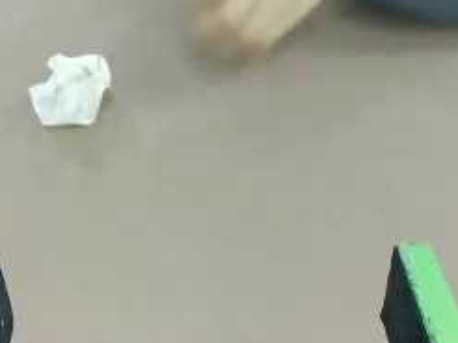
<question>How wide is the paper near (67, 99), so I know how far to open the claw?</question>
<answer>Somewhere near 5.7 centimetres.</answer>
